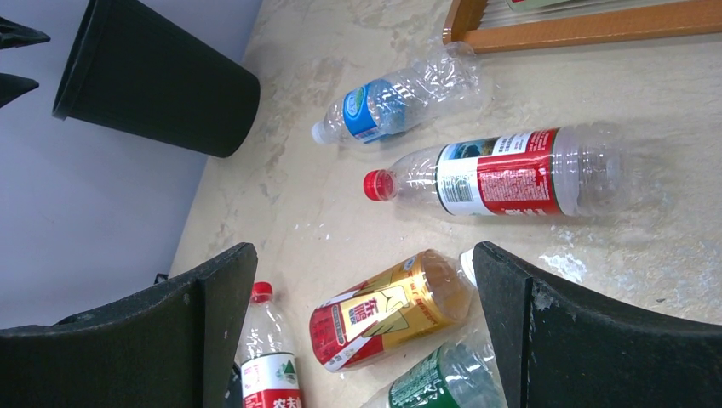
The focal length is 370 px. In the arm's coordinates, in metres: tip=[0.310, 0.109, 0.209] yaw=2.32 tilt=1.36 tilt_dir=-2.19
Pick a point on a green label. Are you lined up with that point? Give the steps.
Green label: pixel (420, 388)
Going straight down, the gripper lands at: (542, 298)
Gap right in the picture ≈ -0.073 m
Gap up in the picture ≈ -0.063 m
Picture right, in the arm's axes = (cos(yaw), sin(yaw)) = (cos(2.32), sin(2.32)) = (-0.681, 0.732)
Picture up, in the arm's axes = (-sin(yaw), cos(yaw)) = (-0.732, -0.681)
Move = gap right × picture right + gap up × picture up = -0.073 × (-0.681, 0.732) + (-0.063) × (-0.732, -0.681) = (0.096, -0.011) m
Target = tip + move = (0.310, 0.109) + (0.096, -0.011) = (0.406, 0.098) m
Length of the move = √(0.096² + (-0.011)²) = 0.097 m
Lined up (within 0.02 m)? 0.097 ≥ 0.02, so no
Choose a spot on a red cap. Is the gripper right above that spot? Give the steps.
Red cap: pixel (380, 180)
Going straight down, the gripper lands at: (542, 298)
Gap right in the picture ≈ -0.120 m
Gap up in the picture ≈ 0.122 m
Picture right, in the arm's axes = (cos(yaw), sin(yaw)) = (cos(2.32), sin(2.32)) = (-0.681, 0.732)
Picture up, in the arm's axes = (-sin(yaw), cos(yaw)) = (-0.732, -0.681)
Move = gap right × picture right + gap up × picture up = -0.120 × (-0.681, 0.732) + 0.122 × (-0.732, -0.681) = (-0.008, -0.171) m
Target = tip + move = (0.310, 0.109) + (-0.008, -0.171) = (0.302, -0.062) m
Length of the move = √((-0.008)² + (-0.171)²) = 0.171 m
Lined up (within 0.02 m)? 0.171 ≥ 0.02, so no
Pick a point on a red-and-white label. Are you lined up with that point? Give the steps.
Red-and-white label: pixel (269, 377)
Going straight down, the gripper lands at: (542, 298)
Gap right in the picture ≈ -0.284 m
Gap up in the picture ≈ -0.063 m
Picture right, in the arm's axes = (cos(yaw), sin(yaw)) = (cos(2.32), sin(2.32)) = (-0.681, 0.732)
Picture up, in the arm's axes = (-sin(yaw), cos(yaw)) = (-0.732, -0.681)
Move = gap right × picture right + gap up × picture up = -0.284 × (-0.681, 0.732) + (-0.063) × (-0.732, -0.681) = (0.240, -0.165) m
Target = tip + move = (0.310, 0.109) + (0.240, -0.165) = (0.550, -0.056) m
Length of the move = √(0.240² + (-0.165)²) = 0.291 m
Lined up (within 0.02 m)? 0.291 ≥ 0.02, so no
